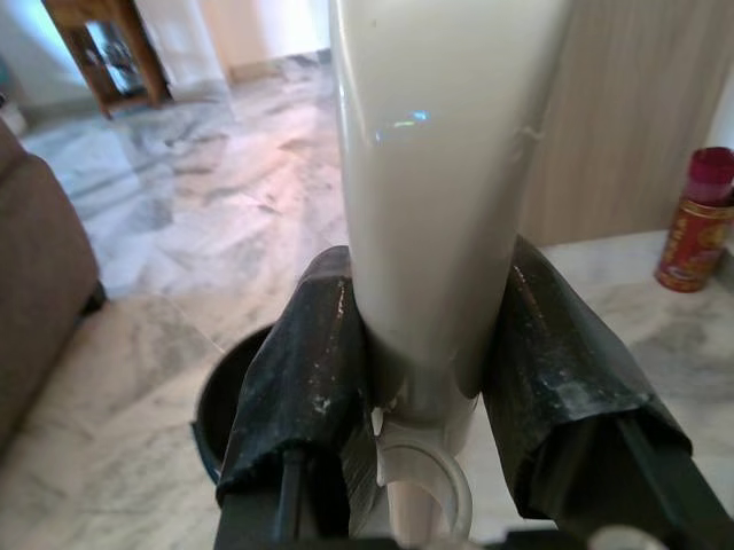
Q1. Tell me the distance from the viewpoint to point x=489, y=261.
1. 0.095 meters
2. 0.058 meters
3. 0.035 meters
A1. 2. 0.058 meters

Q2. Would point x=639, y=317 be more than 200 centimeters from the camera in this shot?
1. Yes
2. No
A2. 2. No

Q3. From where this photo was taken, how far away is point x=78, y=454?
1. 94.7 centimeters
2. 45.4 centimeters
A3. 1. 94.7 centimeters

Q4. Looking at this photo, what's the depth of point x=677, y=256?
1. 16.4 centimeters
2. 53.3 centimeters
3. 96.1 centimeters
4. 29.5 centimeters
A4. 3. 96.1 centimeters

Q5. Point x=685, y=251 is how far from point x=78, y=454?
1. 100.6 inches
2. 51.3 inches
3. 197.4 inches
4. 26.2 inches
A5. 2. 51.3 inches

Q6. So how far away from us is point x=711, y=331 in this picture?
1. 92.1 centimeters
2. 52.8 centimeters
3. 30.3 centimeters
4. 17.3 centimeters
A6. 1. 92.1 centimeters

